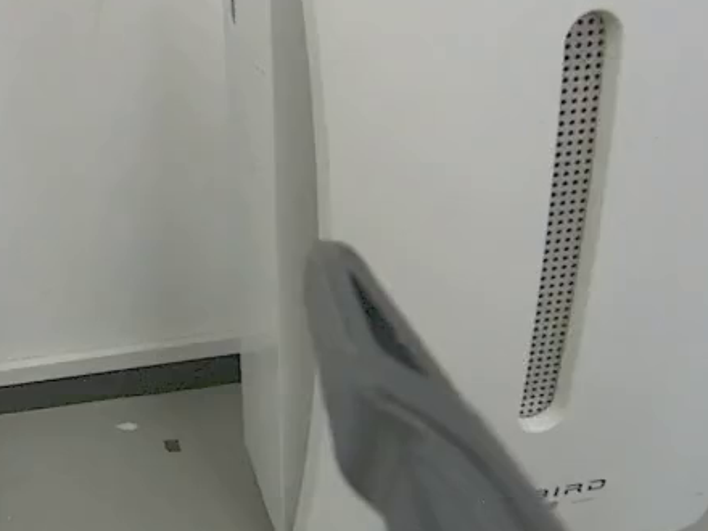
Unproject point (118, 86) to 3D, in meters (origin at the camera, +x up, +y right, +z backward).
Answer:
(0.193, -0.246, -0.815)

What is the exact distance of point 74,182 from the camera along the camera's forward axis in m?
0.844

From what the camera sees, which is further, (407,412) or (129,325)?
(129,325)

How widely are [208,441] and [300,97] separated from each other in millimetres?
522

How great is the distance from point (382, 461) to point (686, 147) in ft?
1.877

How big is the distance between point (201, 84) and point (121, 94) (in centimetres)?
8.9

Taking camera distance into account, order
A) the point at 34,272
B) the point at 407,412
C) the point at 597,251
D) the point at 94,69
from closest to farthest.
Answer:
the point at 407,412 → the point at 597,251 → the point at 94,69 → the point at 34,272

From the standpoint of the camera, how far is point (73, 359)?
94.2cm

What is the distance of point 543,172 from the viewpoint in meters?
0.575

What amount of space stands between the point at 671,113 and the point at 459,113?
0.152 m

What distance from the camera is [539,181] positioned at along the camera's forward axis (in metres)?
0.577

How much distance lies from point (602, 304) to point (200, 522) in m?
0.437

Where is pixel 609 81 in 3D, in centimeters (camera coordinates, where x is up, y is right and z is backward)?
(12.1, 16.0, -56.8)

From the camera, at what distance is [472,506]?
0.080 metres

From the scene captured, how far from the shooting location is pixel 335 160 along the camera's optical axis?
0.521m

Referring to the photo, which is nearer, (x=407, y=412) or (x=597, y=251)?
(x=407, y=412)

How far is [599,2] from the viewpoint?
0.537 metres

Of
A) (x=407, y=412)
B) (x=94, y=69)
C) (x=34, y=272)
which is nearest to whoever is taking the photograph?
(x=407, y=412)

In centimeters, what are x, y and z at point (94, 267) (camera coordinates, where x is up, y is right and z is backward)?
(-0.4, -29.9, -89.7)

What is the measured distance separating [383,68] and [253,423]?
0.417 metres

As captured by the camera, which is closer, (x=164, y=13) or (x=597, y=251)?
(x=597, y=251)

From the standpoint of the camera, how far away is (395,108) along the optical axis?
1.702 feet

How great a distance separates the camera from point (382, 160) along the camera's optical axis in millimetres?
531
